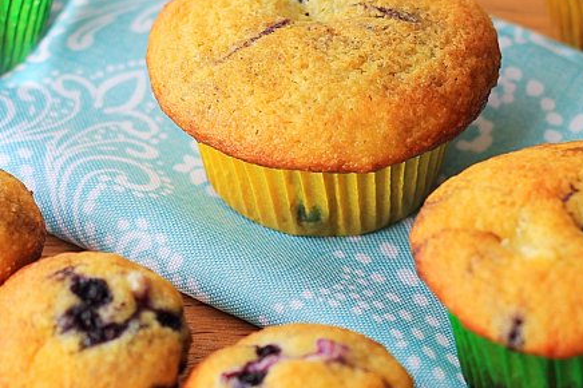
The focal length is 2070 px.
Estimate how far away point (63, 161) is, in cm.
51.0
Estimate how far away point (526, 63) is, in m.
0.547
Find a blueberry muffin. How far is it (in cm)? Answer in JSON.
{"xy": [324, 80], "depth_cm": 48.0}
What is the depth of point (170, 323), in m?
0.434
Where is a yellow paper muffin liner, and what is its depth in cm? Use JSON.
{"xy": [324, 194], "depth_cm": 48.9}
